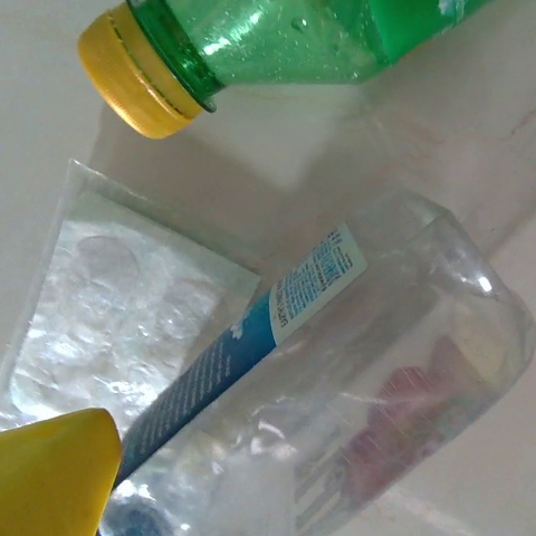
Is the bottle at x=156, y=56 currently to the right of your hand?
No.
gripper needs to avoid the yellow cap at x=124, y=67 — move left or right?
Right.
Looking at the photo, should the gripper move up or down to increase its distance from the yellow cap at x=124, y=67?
Down.
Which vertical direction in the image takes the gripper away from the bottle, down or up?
Down.
